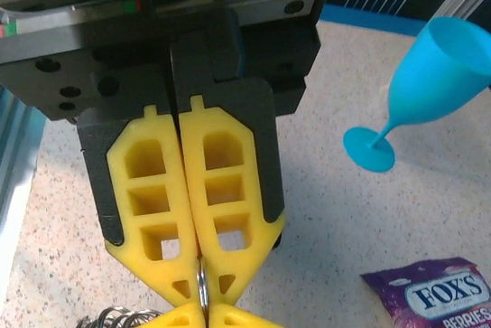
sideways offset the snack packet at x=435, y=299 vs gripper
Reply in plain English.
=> Just about 225 mm right.
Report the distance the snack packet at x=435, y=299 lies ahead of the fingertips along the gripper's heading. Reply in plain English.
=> 193 mm along the approach axis.
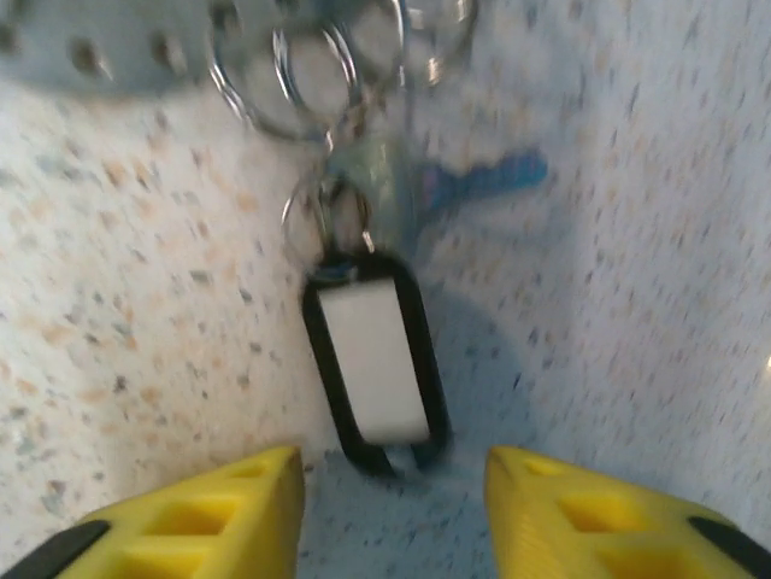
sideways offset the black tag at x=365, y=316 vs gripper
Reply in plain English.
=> Just about 5 mm left.
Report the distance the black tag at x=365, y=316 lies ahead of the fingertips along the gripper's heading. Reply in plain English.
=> 6 mm along the approach axis.
